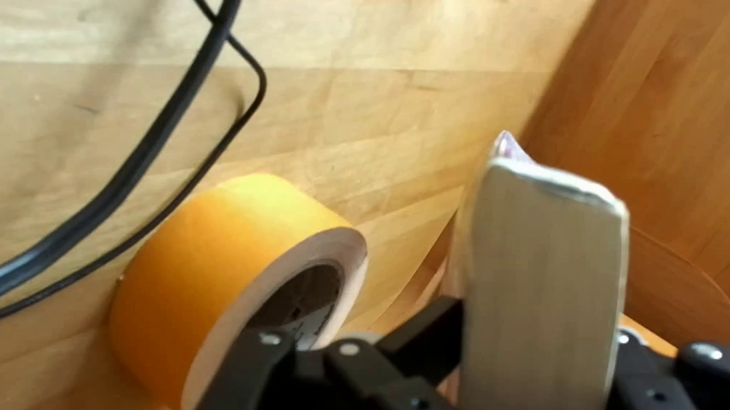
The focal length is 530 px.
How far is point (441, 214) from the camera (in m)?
0.507
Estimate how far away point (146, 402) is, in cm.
28.1
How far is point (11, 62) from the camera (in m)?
0.139
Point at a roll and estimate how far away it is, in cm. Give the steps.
Pixel: (254, 260)
Opposite edges: (144, 384), (323, 206)
Size in the image = √((323 − 144)² + (384 − 206)²) = 252 px
Actual size ≈ 10.9 cm
Distance from the camera = focal length × actual size / size in the image = 530 × 10.9 / 252 = 22.9 cm
